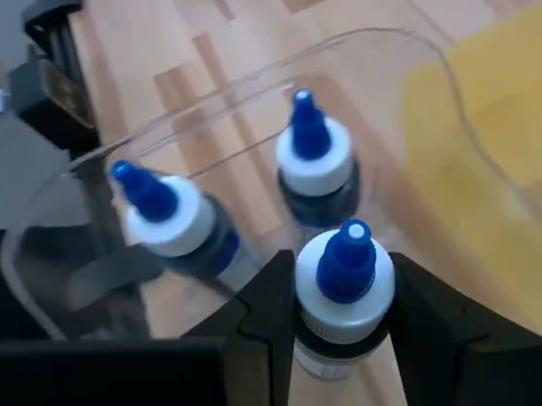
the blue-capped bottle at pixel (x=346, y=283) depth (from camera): 80 mm.
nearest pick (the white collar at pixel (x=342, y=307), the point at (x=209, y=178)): The white collar at pixel (x=342, y=307).
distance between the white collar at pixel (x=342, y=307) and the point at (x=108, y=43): 353 mm.
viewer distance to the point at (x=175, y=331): 214 mm.
